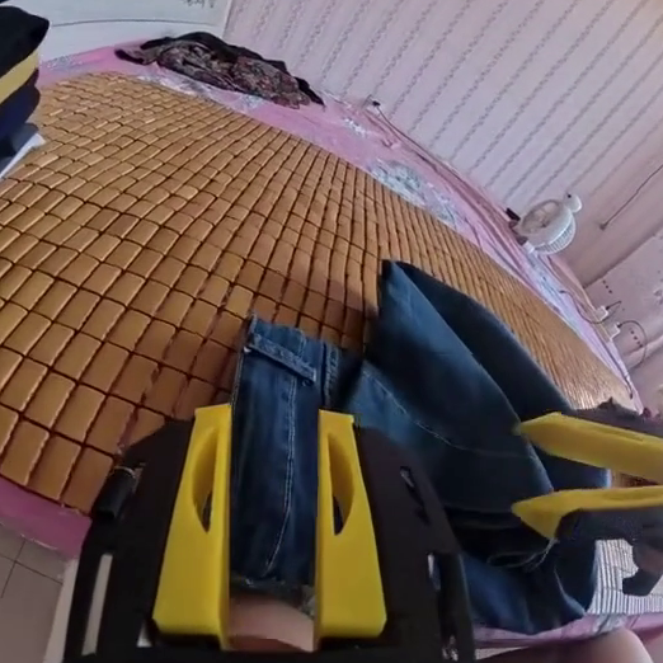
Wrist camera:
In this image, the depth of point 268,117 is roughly 0.986 m.
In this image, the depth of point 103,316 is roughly 0.294 m.
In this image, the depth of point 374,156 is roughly 1.228 m.
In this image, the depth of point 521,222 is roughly 1.685 m.
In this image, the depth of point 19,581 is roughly 0.436 m.
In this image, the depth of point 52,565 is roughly 0.501 m.
